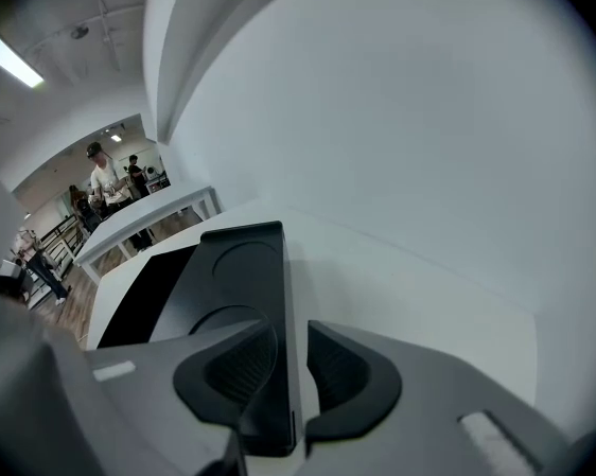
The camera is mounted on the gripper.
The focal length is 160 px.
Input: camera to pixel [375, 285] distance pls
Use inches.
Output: Pixel [375, 285] sits about 8.5 in away.
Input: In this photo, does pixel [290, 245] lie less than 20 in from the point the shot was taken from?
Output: yes
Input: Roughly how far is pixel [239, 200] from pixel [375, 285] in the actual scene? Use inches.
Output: It comes to 27.8 in.
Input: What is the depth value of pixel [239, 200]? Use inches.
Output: Roughly 29.2 in from the viewpoint.
